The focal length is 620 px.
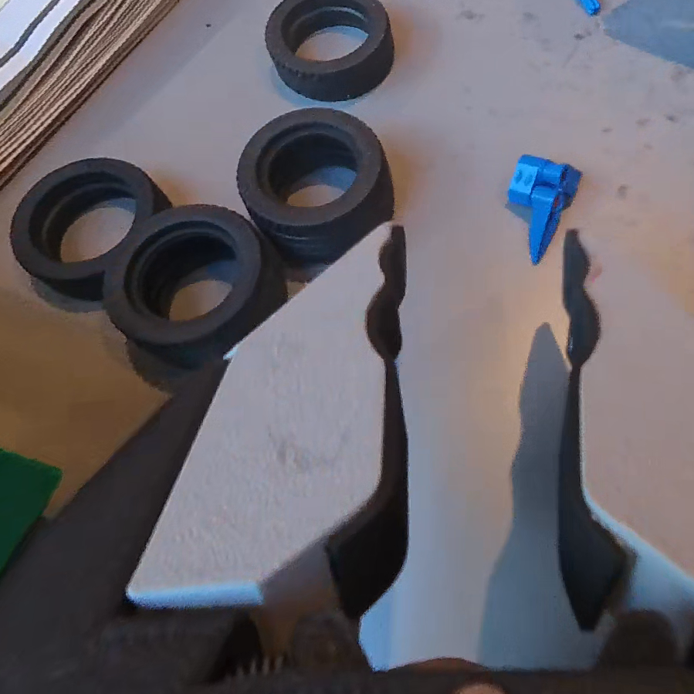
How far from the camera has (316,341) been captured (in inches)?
3.94

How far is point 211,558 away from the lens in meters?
0.07

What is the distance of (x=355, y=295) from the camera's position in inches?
4.29

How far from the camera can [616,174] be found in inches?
7.18

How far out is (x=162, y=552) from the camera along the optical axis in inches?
2.96

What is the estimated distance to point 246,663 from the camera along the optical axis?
0.07 meters

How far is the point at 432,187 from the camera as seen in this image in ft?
0.64

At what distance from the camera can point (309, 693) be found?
5.6 cm
